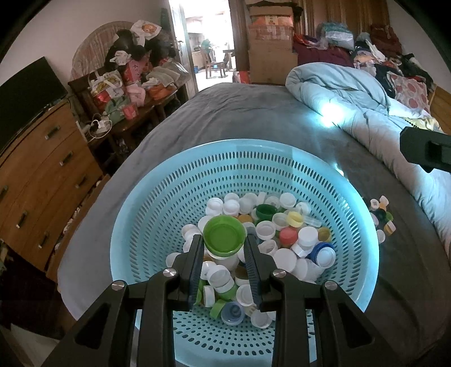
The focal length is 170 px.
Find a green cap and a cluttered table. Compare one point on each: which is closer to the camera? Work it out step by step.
Green cap: pixel (222, 235), depth ~ 11.7 cm
Cluttered table: pixel (132, 82), depth ~ 112.9 cm
Depths: 11.7 < 112.9
Closer to the camera: green cap
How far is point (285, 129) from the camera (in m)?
0.557
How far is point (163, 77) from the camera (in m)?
1.244
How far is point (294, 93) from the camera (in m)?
0.744
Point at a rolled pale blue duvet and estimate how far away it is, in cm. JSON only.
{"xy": [352, 95], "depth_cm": 63.6}
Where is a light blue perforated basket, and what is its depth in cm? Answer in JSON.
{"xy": [168, 203], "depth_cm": 28.4}
